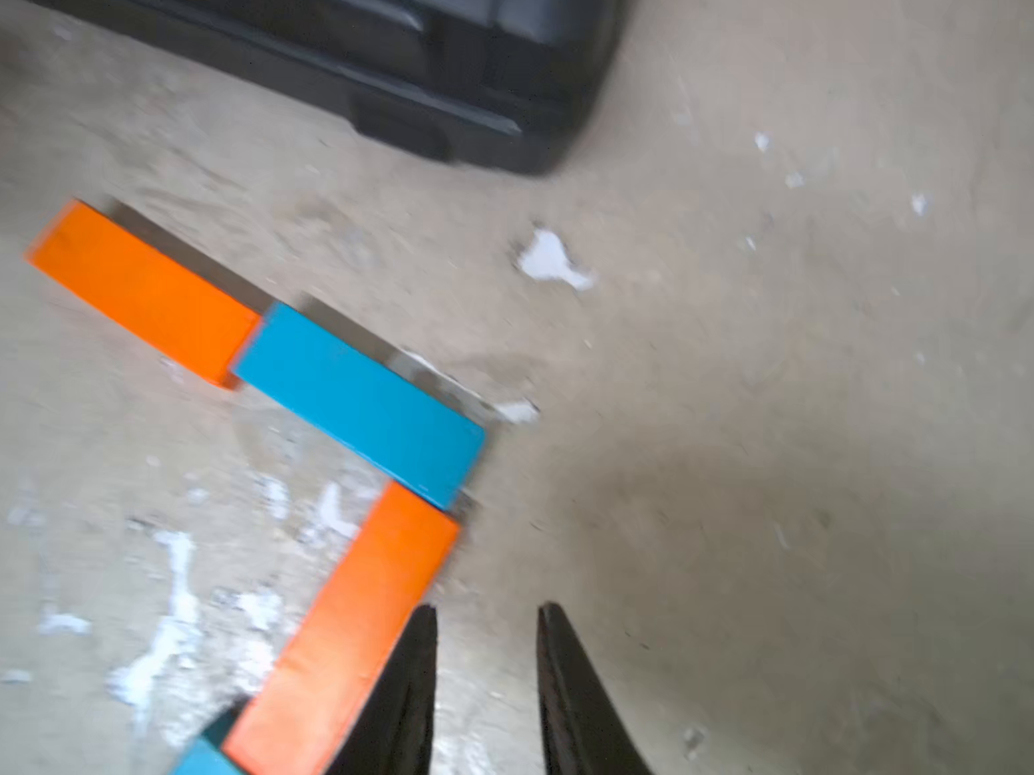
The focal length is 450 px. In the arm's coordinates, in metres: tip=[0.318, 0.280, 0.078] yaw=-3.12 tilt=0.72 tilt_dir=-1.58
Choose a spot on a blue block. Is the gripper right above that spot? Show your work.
Blue block: pixel (333, 385)
Where the gripper would land: (480, 579)
Error right in the image: about -0.053 m
Error up in the image: about 0.062 m
Image right, in the arm's axes = (cos(yaw), sin(yaw)) = (cos(-3.12), sin(-3.12)) = (-1.000, -0.022)
Image up, in the arm's axes = (-sin(yaw), cos(yaw)) = (0.022, -1.000)
Move = error right * image right + error up * image up = -0.053 * (-1.000, -0.022) + 0.062 * (0.022, -1.000) = (0.054, -0.061) m
Goal = tip + move = (0.318, 0.280) + (0.054, -0.061) = (0.372, 0.219) m
Length of the move = sqrt(0.054^2 + (-0.061)^2) = 0.081 m
Lined up (within 0.02 m)? 0.081 >= 0.02, so no
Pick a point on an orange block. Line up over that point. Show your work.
Orange block: pixel (116, 271)
Where the gripper would land: (480, 579)
Error right in the image: about -0.137 m
Error up in the image: about 0.102 m
Image right, in the arm's axes = (cos(yaw), sin(yaw)) = (cos(-3.12), sin(-3.12)) = (-1.000, -0.022)
Image up, in the arm's axes = (-sin(yaw), cos(yaw)) = (0.022, -1.000)
Move = error right * image right + error up * image up = -0.137 * (-1.000, -0.022) + 0.102 * (0.022, -1.000) = (0.139, -0.099) m
Goal = tip + move = (0.318, 0.280) + (0.139, -0.099) = (0.457, 0.181) m
Length of the move = sqrt(0.139^2 + (-0.099)^2) = 0.171 m
Lined up already (within 0.02 m)? 0.171 >= 0.02, so no
